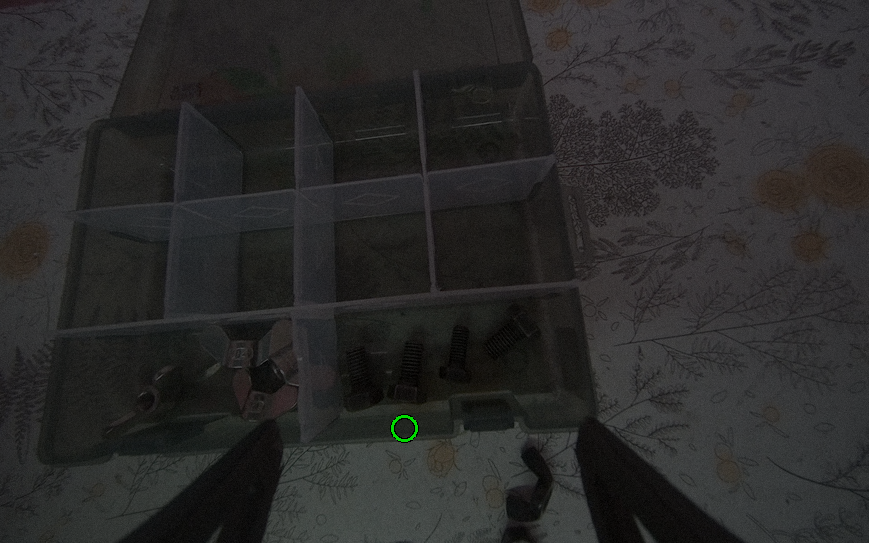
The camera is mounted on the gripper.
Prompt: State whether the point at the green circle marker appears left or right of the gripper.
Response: left

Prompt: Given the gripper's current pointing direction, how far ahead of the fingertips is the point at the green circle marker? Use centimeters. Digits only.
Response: 4.5

